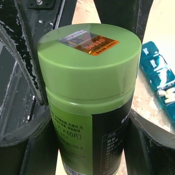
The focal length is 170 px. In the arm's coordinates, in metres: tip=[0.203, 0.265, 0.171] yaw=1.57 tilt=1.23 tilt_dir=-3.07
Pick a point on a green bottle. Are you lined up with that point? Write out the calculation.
Green bottle: at (87, 88)
Spot straight below the gripper: (91, 107)
Error right in the picture ~ 0.014 m (measured parallel to the ground, though from here the point appears left of the landing spot)
Error up in the picture ~ -0.011 m (measured parallel to the ground, though from here the point appears above the landing spot)
Picture right, in the arm's axes = (cos(yaw), sin(yaw)) = (cos(1.57), sin(1.57)) = (0.001, 1.000)
Picture up, in the arm's axes = (-sin(yaw), cos(yaw)) = (-1.000, 0.001)
Move = error right * picture right + error up * picture up = 0.014 * (0.001, 1.000) + (-0.011) * (-1.000, 0.001) = (0.011, 0.014) m
Target = tip + move = (0.203, 0.265) + (0.011, 0.014) = (0.214, 0.279) m
Length of the move = sqrt(0.011**2 + 0.014**2) = 0.018 m
Lined up (within 0.02 m)? 0.018 < 0.02, so yes
